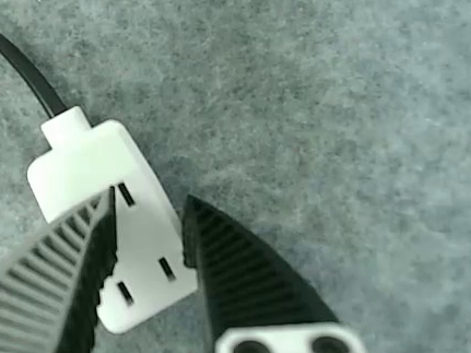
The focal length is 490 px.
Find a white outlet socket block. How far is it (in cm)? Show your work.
Position in the image: (93, 166)
Opposite edges: (57, 117), (162, 309)
Size in the image = sqrt((162 - 57)^2 + (309 - 117)^2) = 219 px
Physical size: about 5.7 cm
Depth = focal length * physical size / size in the image = 490 * 5.7 / 219 = 12.8 cm
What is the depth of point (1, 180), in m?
0.136
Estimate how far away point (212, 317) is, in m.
0.081
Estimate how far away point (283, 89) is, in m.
0.148
